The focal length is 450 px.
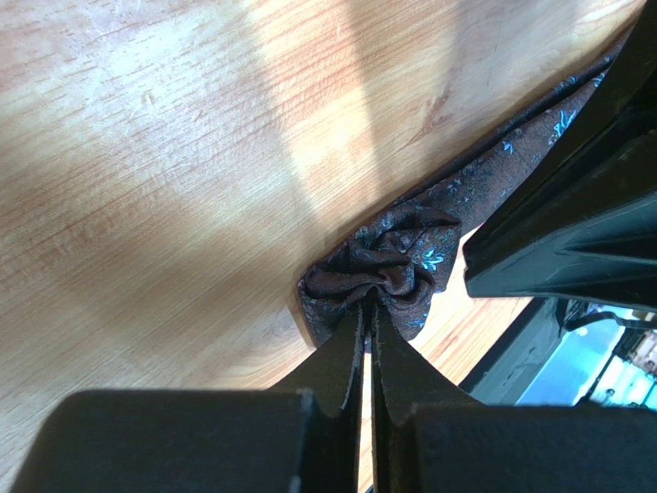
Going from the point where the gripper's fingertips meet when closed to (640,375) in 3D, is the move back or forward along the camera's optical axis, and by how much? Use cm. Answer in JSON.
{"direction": "forward", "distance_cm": 222.9}

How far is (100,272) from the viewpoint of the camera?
0.097 meters

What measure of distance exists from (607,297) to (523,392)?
32.0 cm

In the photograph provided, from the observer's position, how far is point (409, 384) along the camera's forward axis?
77 millimetres

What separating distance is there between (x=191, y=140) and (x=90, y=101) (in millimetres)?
20

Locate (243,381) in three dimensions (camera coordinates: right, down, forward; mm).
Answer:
(-26, 43, 143)

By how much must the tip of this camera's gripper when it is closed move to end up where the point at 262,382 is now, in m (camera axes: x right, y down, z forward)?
(-0.035, 0.025, 0.001)

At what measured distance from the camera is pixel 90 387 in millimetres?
110

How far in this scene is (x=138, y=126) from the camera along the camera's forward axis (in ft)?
0.294

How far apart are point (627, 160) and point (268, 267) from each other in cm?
9.8

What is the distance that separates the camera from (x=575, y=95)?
19.6cm

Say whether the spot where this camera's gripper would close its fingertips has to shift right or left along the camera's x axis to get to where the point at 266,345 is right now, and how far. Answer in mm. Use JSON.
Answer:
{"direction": "left", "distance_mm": 33}

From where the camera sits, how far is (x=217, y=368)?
0.435 feet

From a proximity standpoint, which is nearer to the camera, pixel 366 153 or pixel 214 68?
pixel 214 68

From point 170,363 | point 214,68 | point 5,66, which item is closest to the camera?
point 5,66

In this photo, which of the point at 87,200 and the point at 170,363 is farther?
the point at 170,363

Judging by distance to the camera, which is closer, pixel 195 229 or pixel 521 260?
pixel 195 229

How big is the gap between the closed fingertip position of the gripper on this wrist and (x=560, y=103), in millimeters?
135

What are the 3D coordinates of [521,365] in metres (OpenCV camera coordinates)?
(0.168, 0.104, 0.373)

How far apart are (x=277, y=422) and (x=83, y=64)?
0.245ft

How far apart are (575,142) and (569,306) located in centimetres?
29.6

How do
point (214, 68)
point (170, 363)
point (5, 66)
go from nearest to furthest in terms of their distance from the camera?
point (5, 66) < point (214, 68) < point (170, 363)

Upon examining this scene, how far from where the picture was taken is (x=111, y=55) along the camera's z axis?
82 millimetres

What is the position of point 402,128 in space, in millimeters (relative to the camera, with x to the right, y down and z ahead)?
(24, -38, 141)

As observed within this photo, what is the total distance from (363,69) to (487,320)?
204 mm

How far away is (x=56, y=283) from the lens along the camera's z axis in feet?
0.303

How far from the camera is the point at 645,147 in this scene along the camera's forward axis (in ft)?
0.321
